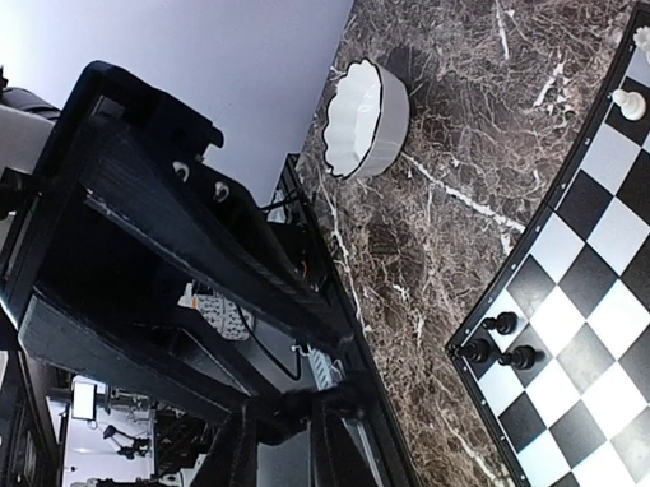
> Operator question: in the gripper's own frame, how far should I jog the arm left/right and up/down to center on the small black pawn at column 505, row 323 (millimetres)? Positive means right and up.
[145, -91]
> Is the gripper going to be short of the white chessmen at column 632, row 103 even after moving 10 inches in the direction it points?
no
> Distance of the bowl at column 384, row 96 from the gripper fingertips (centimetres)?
37.4
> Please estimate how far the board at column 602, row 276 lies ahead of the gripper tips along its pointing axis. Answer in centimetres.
9.9
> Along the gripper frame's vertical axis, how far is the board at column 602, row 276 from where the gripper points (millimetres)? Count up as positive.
-33
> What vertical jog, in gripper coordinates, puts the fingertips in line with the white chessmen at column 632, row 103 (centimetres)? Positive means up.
6.0
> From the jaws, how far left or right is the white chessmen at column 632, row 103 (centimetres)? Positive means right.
18.8
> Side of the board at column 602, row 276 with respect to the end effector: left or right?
right
